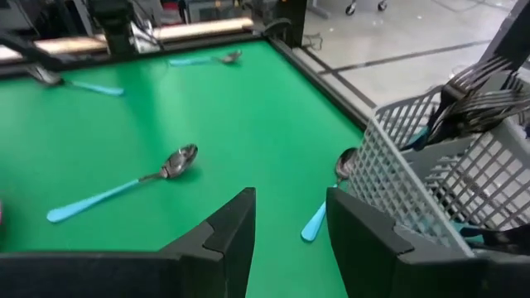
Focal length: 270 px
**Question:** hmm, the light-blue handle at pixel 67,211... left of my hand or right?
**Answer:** Left!

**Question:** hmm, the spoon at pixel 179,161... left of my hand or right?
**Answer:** Left!

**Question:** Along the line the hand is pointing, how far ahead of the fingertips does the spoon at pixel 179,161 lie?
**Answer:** Approximately 255 millimetres.

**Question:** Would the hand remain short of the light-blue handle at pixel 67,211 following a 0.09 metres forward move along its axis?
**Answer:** yes

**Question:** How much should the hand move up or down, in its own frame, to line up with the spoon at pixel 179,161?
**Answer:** Down by 93 millimetres.

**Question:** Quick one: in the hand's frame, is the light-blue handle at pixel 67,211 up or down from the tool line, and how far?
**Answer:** Down by 137 millimetres.

